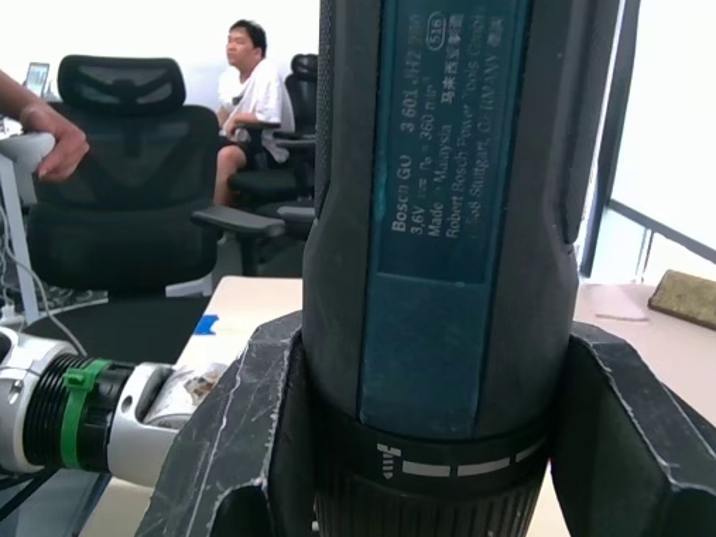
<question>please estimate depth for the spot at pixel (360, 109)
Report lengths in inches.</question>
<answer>2.5 inches</answer>
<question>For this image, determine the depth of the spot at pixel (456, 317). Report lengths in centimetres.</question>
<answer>6.5 centimetres</answer>
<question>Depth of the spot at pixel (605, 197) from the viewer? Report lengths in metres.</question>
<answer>1.469 metres</answer>
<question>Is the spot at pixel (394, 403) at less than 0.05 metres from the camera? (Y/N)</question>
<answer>N</answer>
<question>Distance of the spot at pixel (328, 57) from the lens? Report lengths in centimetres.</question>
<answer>6.5 centimetres</answer>
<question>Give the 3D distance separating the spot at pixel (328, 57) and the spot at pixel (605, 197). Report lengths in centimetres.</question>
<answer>156.7 centimetres</answer>
